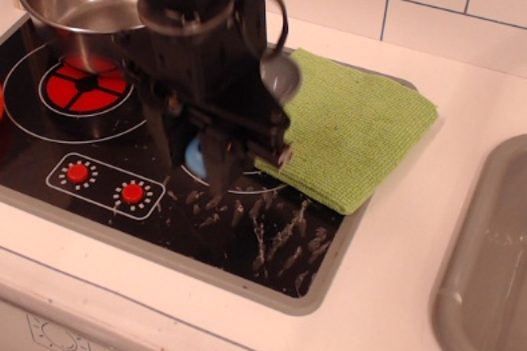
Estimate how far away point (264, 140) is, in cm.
36.5
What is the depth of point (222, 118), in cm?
37.6
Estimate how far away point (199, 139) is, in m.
0.429
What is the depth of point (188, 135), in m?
0.419
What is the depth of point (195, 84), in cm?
35.4
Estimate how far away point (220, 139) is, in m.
0.365
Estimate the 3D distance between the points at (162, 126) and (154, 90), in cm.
1.9
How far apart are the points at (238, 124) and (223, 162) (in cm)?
2.2
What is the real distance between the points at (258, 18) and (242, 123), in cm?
4.8
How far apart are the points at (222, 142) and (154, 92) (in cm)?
4.5
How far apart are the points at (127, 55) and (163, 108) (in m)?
0.034
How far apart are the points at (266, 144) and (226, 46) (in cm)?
4.8
